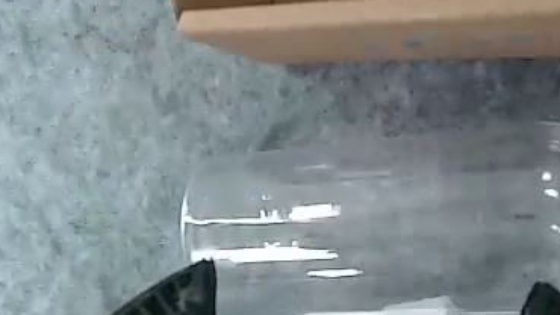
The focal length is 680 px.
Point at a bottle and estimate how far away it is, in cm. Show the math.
Location: (347, 229)
Endpoints: (441, 133), (460, 310)
Apparent span = √((460 - 441)² + (310 - 133)²) = 178 px
True span ≈ 4.6 cm
Distance = focal length × true span / apparent span = 680 × 4.6 / 178 = 17.6 cm
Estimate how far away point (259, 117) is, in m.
0.200
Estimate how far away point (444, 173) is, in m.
0.179
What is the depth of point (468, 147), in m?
0.177
